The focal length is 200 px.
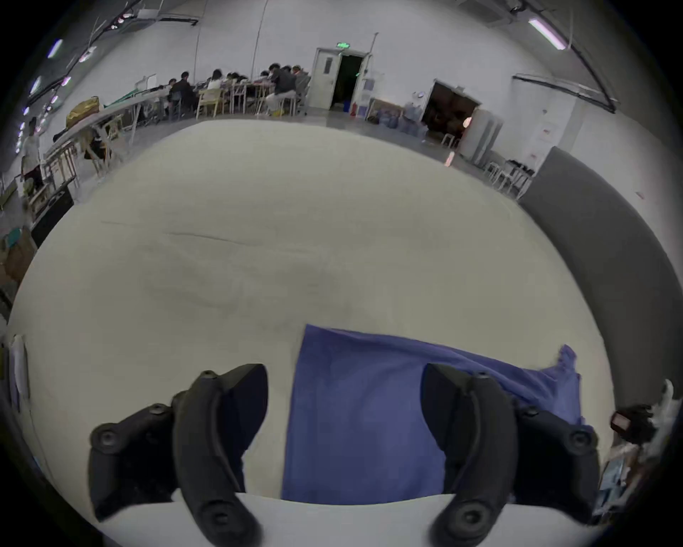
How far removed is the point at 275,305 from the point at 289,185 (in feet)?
0.882

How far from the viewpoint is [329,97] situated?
183.27 inches

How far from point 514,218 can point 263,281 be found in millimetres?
966

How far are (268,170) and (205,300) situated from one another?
13.51 inches

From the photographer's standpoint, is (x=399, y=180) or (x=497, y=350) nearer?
(x=497, y=350)

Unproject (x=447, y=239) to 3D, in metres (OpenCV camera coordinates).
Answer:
(0.210, -0.069, 0.364)

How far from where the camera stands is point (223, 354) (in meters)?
0.158

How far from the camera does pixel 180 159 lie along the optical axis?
399 mm

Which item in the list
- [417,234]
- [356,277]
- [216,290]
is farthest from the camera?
[417,234]

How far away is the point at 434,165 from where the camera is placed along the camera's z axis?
0.789m

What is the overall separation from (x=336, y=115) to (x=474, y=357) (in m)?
6.197

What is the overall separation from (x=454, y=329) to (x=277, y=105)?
4647mm

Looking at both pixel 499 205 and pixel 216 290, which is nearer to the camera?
pixel 216 290

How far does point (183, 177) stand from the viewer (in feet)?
1.105

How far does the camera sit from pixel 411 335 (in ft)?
0.695

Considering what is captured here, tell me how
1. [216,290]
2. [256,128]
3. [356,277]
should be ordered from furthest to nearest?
[256,128]
[356,277]
[216,290]

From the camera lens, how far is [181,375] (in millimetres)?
132

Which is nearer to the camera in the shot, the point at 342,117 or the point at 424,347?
the point at 424,347

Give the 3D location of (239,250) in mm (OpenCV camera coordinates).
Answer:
(-132, -31, 240)

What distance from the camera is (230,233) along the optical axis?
0.838ft

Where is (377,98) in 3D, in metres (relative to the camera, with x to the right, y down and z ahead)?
(1.043, -5.127, 4.387)

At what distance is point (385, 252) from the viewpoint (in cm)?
29.4

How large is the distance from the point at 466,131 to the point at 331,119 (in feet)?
14.273
